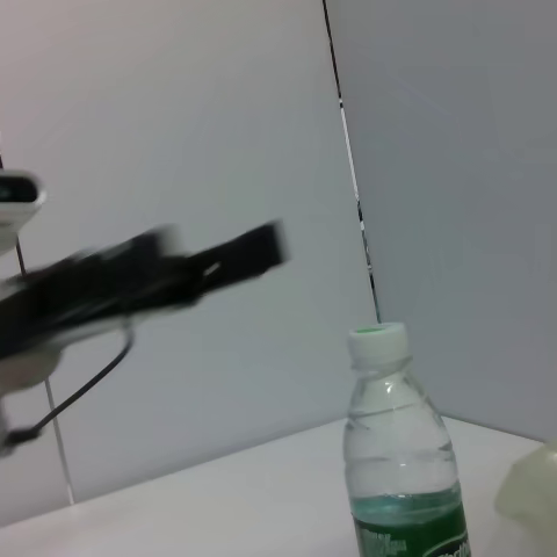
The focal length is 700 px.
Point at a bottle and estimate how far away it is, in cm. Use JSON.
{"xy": [402, 476], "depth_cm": 35.3}
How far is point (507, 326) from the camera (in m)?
0.69
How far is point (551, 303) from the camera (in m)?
0.63
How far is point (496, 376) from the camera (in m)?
0.72
